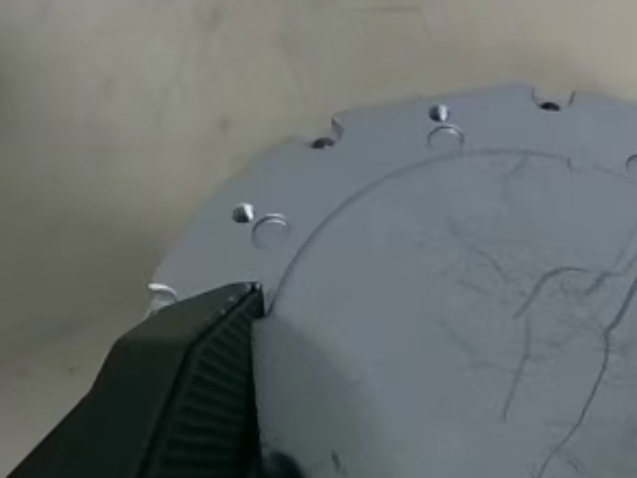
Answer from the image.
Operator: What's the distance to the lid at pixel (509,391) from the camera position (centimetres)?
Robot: roughly 8.6 cm
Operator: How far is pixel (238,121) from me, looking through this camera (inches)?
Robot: roughly 5.6 in
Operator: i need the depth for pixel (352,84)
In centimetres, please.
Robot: roughly 14.2 cm
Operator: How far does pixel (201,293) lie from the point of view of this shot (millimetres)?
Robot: roughly 94 mm
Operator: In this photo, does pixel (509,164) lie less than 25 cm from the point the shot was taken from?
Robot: yes
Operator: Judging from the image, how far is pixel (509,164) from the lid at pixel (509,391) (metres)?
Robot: roughly 0.029 m
